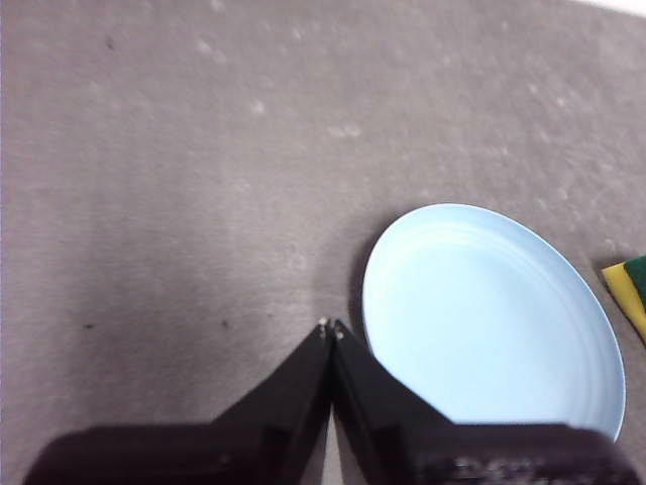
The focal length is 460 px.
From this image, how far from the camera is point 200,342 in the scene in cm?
27.1

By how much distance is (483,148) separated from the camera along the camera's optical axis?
46.7 centimetres

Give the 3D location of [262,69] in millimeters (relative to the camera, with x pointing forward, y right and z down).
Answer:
(424, -63, -160)

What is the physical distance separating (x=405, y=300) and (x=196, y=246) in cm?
15.0

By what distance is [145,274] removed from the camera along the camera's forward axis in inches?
11.13

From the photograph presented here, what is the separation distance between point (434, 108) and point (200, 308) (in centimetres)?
32.5

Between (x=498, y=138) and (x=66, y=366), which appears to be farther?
(x=498, y=138)

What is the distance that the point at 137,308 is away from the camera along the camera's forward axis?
27.0 cm

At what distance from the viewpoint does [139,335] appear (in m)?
0.262

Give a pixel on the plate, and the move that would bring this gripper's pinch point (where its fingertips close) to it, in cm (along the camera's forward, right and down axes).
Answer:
[485,314], offset (21.4, 11.6, 2.7)

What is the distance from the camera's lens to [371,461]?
0.073 metres

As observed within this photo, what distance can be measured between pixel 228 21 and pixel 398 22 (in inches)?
8.31

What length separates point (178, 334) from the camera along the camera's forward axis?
27.0 centimetres

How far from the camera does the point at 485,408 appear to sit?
0.992ft

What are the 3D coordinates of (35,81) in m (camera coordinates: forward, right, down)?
(0.334, -0.215, -0.118)

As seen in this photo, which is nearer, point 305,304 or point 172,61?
point 305,304

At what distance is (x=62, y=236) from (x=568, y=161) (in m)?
0.488

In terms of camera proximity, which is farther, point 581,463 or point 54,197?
point 54,197
